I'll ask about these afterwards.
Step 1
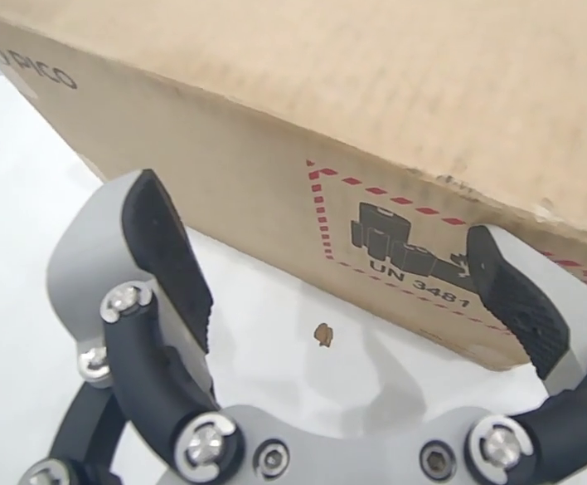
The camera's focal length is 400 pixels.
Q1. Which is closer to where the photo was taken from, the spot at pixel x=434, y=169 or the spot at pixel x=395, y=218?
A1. the spot at pixel x=434, y=169

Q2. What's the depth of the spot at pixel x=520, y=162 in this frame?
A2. 9.6 centimeters

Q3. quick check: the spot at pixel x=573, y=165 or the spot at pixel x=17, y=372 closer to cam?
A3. the spot at pixel x=573, y=165

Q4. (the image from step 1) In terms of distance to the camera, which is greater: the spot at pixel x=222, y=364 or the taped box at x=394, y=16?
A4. the spot at pixel x=222, y=364

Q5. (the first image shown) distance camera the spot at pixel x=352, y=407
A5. 23.4 centimeters

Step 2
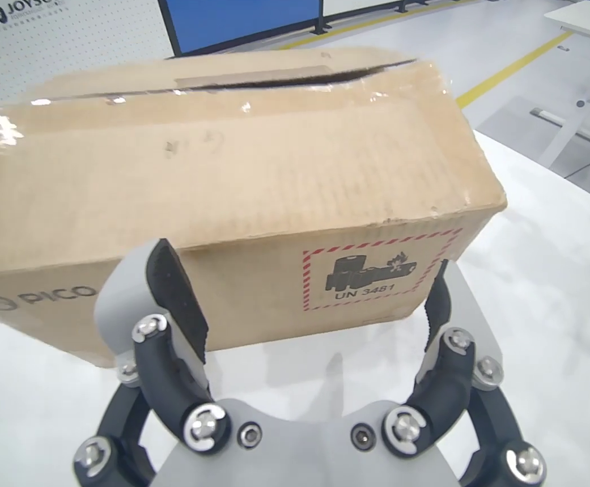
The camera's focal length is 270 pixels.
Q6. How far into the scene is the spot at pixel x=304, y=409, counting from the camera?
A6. 22.6 centimeters

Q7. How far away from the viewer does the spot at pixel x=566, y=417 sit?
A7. 20.4 centimeters

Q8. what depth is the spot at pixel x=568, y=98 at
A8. 178.9 centimeters

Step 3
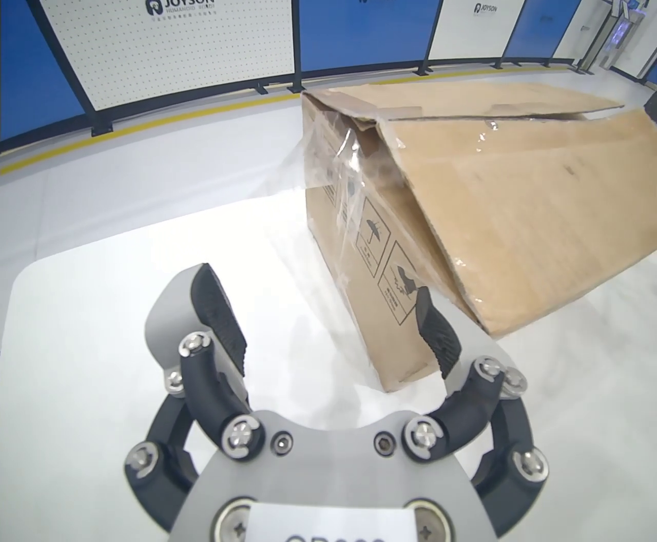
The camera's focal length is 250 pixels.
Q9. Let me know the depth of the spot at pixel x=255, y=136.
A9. 160.6 centimeters

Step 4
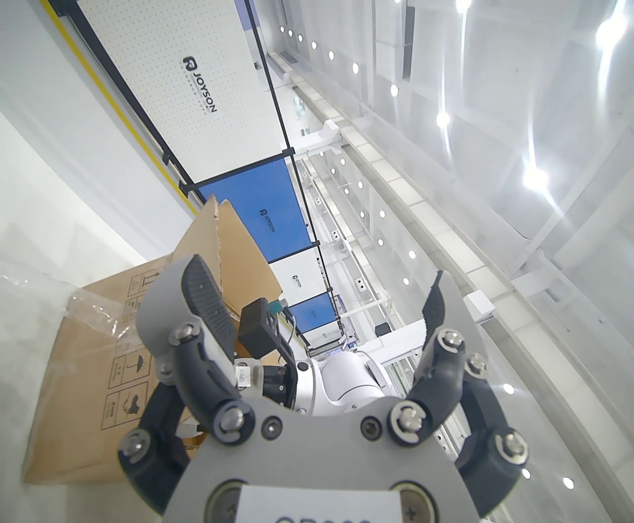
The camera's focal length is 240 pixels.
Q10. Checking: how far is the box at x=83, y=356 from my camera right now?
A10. 25.1 centimeters

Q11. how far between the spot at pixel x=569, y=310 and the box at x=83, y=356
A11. 739.5 centimeters

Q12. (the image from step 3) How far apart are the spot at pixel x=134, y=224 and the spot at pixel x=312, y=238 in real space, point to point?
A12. 120.7 centimeters

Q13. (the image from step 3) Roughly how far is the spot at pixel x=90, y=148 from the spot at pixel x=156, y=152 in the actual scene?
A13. 43.1 centimeters

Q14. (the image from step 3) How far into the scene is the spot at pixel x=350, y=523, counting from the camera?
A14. 5.1 centimeters

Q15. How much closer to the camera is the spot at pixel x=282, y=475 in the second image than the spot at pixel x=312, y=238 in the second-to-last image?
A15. 27.3 centimeters

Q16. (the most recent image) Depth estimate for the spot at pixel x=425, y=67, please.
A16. 540.1 centimeters

